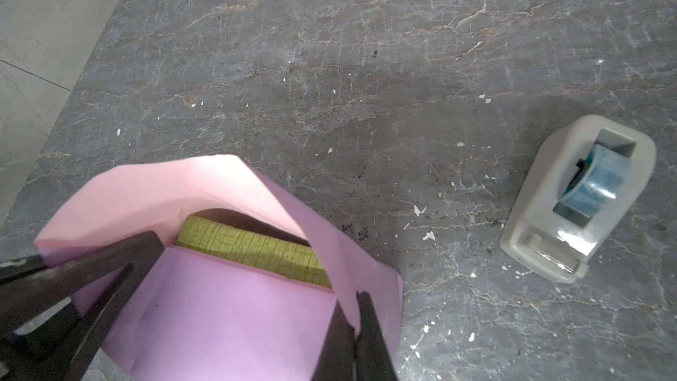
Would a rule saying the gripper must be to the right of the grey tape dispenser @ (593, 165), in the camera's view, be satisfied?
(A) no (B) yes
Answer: A
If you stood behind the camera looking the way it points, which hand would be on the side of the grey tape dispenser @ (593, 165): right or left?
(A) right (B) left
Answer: A
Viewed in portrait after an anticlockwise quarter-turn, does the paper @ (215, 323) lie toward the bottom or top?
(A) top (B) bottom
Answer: B
